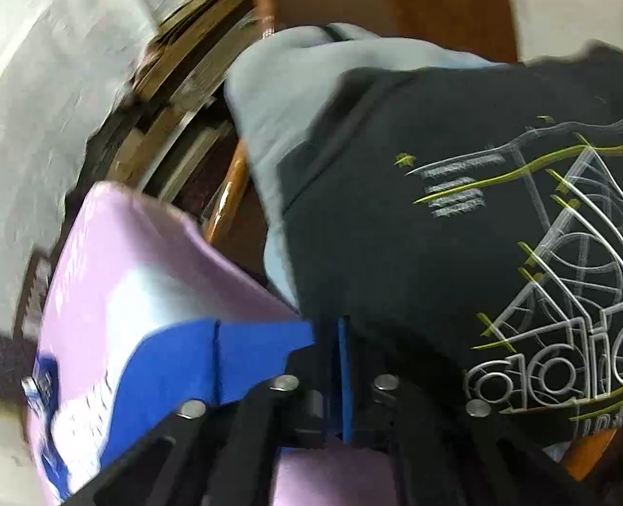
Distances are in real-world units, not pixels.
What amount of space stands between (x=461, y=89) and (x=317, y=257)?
0.133 m

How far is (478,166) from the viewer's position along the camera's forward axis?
0.403 feet

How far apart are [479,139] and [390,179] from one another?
0.054 meters

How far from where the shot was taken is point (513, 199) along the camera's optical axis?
0.110 m

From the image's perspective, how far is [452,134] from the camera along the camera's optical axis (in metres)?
0.131

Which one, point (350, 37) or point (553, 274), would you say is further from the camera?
point (350, 37)

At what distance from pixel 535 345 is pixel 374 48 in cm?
25.9

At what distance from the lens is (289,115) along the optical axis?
21.5 cm

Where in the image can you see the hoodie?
[240, 350]

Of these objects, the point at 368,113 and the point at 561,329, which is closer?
the point at 561,329

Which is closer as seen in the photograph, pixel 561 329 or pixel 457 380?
pixel 561 329

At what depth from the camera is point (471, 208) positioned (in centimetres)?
12.3

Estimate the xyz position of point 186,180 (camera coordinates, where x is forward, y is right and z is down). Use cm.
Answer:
(119.1, -54.9, -31.4)

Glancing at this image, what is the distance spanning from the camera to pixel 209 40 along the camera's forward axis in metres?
0.873

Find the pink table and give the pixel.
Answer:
(144,255)

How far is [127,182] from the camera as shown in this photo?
100.4 centimetres

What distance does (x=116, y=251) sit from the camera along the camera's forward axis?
0.929 feet

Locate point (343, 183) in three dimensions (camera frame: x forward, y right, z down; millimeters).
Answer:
(174, 19, -41)

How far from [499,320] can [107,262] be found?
36.8 centimetres
